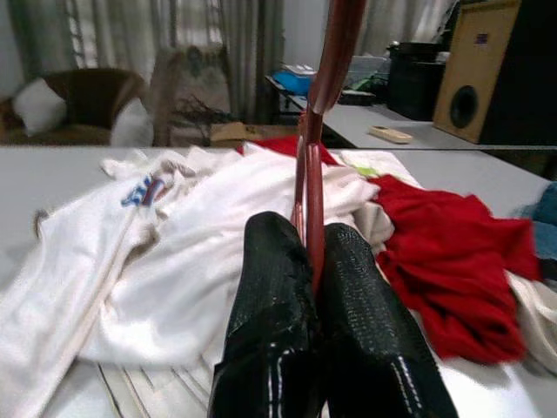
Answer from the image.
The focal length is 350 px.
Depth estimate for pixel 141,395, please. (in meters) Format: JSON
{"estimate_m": 0.233}
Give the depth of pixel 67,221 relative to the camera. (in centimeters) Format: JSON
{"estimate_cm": 34.1}
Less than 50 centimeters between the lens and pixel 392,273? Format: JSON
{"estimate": true}
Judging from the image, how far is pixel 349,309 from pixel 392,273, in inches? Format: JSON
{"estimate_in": 11.8}
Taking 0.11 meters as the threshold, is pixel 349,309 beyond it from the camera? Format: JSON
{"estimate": false}
